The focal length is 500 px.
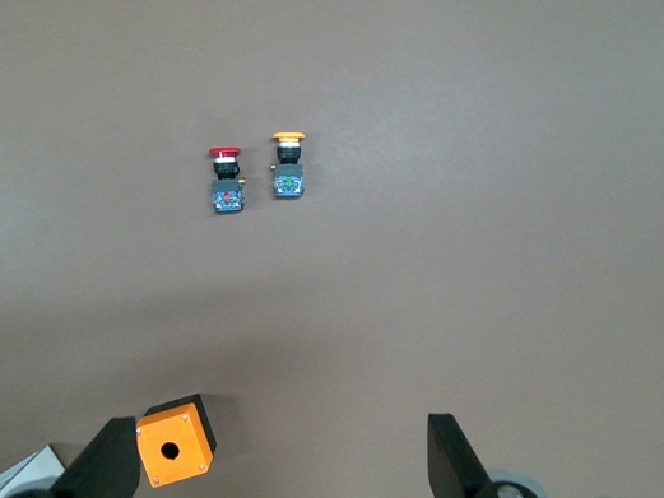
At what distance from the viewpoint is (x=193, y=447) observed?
0.583m

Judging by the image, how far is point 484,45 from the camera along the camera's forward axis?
0.613 m

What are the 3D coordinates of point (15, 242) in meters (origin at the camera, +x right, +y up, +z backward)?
(-0.403, 0.008, -0.611)

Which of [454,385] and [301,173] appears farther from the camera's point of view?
[454,385]

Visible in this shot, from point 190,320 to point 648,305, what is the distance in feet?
1.962

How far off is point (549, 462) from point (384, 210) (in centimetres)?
41.0

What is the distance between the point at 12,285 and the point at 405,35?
0.591 metres

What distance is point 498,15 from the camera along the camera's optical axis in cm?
61.0

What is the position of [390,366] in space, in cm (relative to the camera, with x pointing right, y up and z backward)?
(7.6, -15.3, -65.0)

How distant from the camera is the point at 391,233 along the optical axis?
2.074 feet

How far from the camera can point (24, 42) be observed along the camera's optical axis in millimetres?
587

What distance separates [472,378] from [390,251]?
20.2 centimetres

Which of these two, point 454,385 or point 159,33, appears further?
point 454,385

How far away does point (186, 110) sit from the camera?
0.604 m

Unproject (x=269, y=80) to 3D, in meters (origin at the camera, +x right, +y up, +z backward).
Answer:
(-0.077, 0.208, -0.605)

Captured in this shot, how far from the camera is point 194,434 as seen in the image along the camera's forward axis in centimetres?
58.2

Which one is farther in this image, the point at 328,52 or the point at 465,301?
the point at 465,301

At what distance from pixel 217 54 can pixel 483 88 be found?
33.3cm

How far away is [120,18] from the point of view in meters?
0.589

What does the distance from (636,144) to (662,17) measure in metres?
0.158

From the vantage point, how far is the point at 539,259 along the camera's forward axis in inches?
25.36
